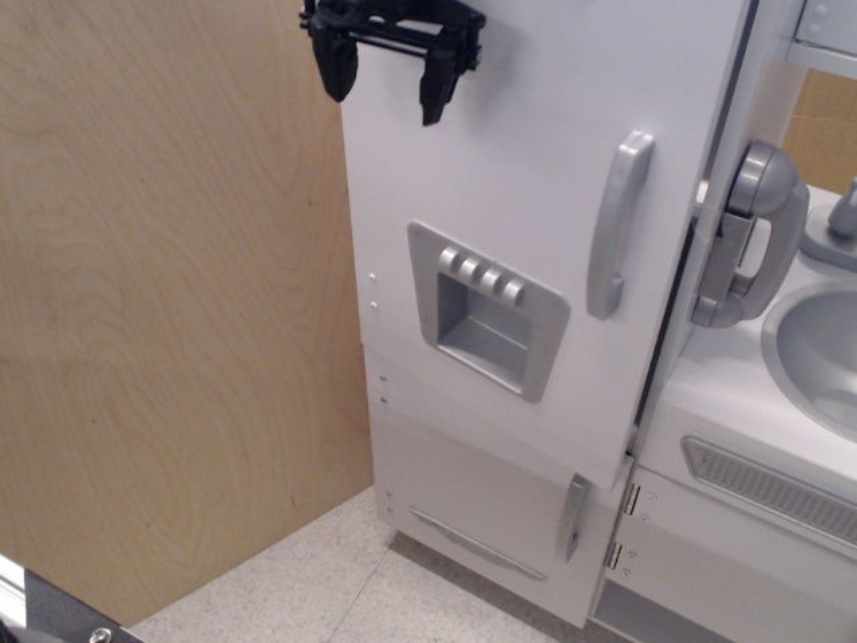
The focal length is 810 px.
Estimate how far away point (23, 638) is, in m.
0.258
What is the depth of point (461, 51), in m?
0.431
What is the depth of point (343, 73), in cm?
46.8
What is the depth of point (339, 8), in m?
0.445
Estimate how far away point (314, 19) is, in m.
0.437
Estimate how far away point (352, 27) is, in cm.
44.0
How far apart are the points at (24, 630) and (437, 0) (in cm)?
34.2
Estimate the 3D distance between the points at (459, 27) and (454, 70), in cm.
2.6
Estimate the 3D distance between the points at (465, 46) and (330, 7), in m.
0.076
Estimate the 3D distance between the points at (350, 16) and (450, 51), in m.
0.063
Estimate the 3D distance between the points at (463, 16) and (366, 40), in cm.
5.8
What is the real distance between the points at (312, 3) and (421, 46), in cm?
6.4
